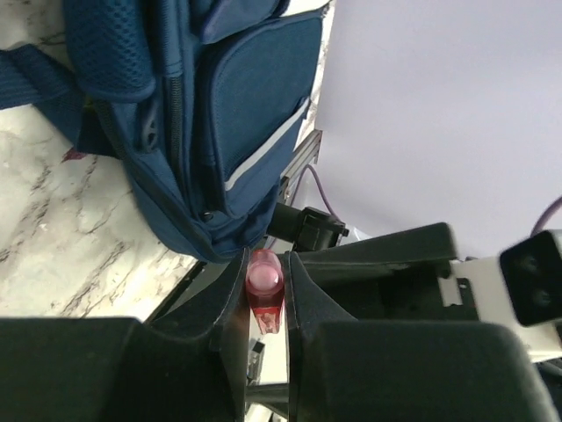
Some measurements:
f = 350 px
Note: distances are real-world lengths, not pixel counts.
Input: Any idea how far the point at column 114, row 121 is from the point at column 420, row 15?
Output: 63.9 cm.
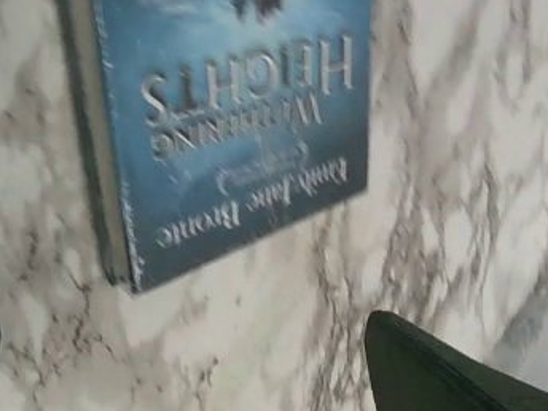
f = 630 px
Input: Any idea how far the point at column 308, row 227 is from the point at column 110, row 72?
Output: 16.2 cm.
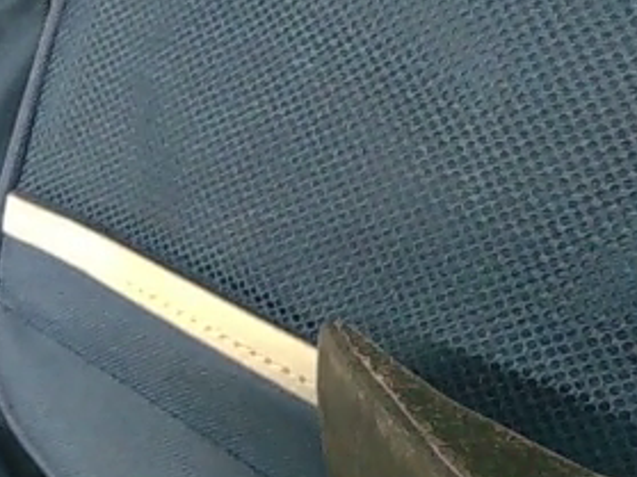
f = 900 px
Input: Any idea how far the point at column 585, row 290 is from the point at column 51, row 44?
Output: 13.2 cm.
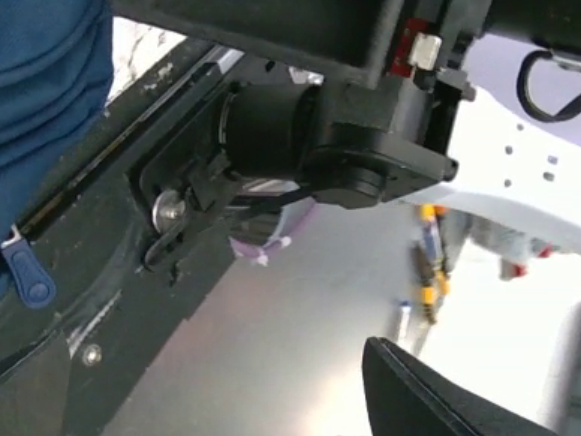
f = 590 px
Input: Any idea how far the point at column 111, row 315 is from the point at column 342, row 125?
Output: 16.9 cm.
